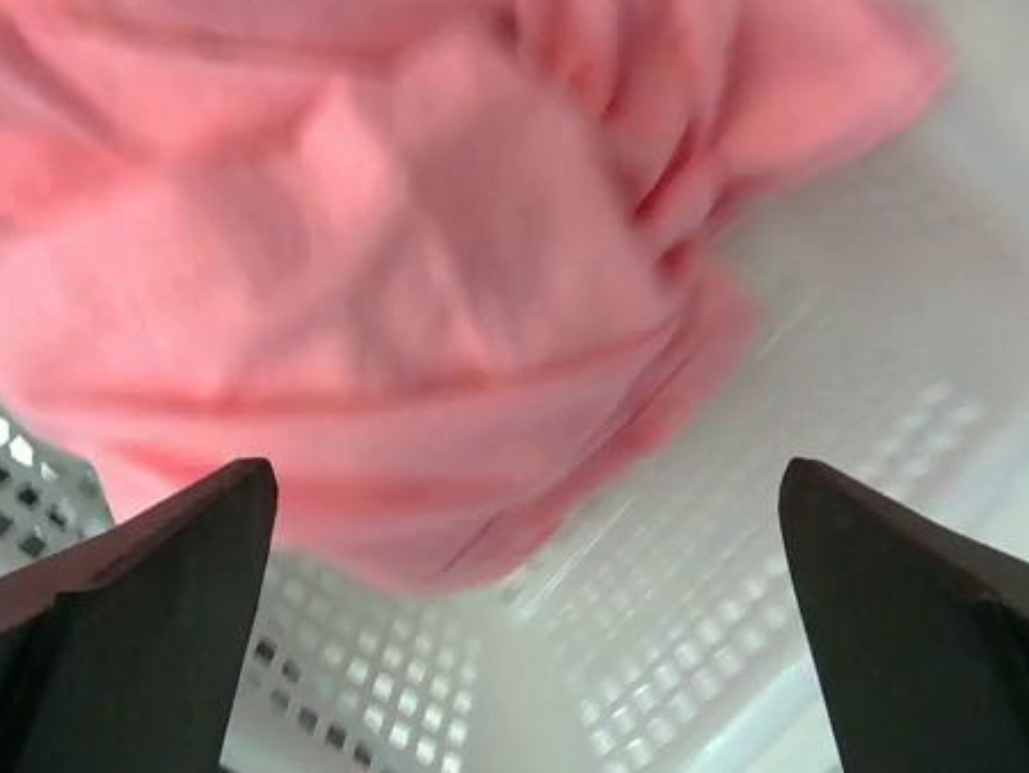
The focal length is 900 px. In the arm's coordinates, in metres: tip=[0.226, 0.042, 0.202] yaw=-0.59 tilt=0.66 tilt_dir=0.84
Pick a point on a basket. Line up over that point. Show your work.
Basket: at (508, 739)
Going straight down, the gripper lands at: (500, 391)
Gap right in the image ≈ 0.005 m
Gap up in the image ≈ -0.146 m
Image right, in the arm's axes = (cos(yaw), sin(yaw)) = (cos(-0.59), sin(-0.59)) = (0.831, -0.556)
Image up, in the arm's axes = (-sin(yaw), cos(yaw)) = (0.556, 0.831)
Move = gap right × image right + gap up × image up = 0.005 × (0.831, -0.556) + (-0.146) × (0.556, 0.831) = (-0.077, -0.124) m
Target = tip + move = (0.226, 0.042) + (-0.077, -0.124) = (0.149, -0.082) m
Length of the move = √((-0.077)² + (-0.124)²) = 0.146 m
Lined up to begin with (within 0.02 m)? 0.146 ≥ 0.02, so no
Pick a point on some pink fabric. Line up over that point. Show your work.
Pink fabric: at (334, 124)
Going straight down, the gripper lands at: (500, 391)
Gap right in the image ≈ -0.034 m
Gap up in the image ≈ 0.059 m
Image right, in the arm's axes = (cos(yaw), sin(yaw)) = (cos(-0.59), sin(-0.59)) = (0.831, -0.556)
Image up, in the arm's axes = (-sin(yaw), cos(yaw)) = (0.556, 0.831)
Move = gap right × image right + gap up × image up = -0.034 × (0.831, -0.556) + 0.059 × (0.556, 0.831) = (0.005, 0.068) m
Target = tip + move = (0.226, 0.042) + (0.005, 0.068) = (0.231, 0.110) m
Length of the move = √(0.005² + 0.068²) = 0.068 m
Lined up to begin with (within 0.02 m)? 0.068 ≥ 0.02, so no
